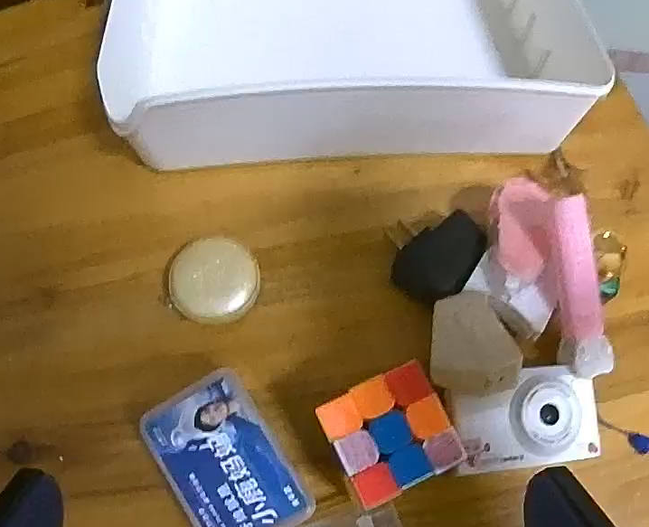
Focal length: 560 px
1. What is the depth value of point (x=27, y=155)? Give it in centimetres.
~36.0 cm
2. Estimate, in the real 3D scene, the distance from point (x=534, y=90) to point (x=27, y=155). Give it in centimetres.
~34.0 cm
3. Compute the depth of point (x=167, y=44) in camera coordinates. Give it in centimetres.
~39.8 cm
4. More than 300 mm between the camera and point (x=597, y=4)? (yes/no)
Yes
